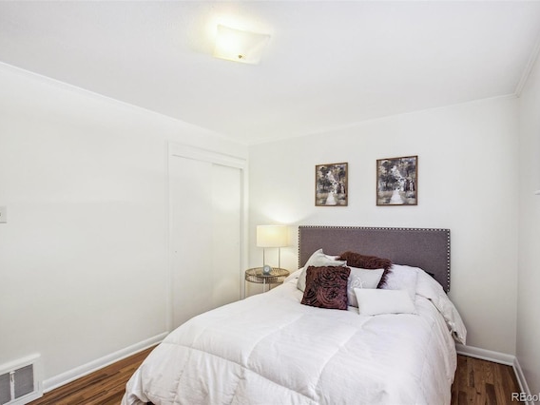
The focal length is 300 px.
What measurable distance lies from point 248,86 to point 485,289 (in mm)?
2676

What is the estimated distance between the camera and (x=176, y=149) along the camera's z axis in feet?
10.7

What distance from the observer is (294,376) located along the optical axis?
143cm

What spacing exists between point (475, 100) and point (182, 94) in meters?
2.60

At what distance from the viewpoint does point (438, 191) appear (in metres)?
2.88

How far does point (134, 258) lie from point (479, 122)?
340cm

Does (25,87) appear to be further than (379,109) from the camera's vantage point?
No

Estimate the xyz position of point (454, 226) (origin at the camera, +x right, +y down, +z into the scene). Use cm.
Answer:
(171, 22, 280)

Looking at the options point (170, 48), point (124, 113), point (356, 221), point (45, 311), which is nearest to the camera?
point (170, 48)

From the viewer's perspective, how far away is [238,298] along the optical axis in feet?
13.6

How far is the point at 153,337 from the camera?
302cm

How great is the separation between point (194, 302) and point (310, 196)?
185 cm

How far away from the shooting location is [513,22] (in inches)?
63.1

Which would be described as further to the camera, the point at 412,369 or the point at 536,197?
the point at 536,197

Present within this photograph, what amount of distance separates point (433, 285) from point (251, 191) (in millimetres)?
2471

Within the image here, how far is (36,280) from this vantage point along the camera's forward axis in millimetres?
2213

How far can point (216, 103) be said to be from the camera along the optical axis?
9.09ft

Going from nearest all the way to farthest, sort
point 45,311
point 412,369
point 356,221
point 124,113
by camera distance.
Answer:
point 412,369, point 45,311, point 124,113, point 356,221

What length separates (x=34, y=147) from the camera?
2.22 m

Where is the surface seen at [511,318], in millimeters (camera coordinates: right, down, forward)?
(2041, 986, 2563)

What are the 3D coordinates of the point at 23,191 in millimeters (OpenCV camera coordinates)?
(-1768, -78, 2156)

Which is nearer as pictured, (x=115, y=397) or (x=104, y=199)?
(x=115, y=397)

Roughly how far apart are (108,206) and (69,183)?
0.37 meters
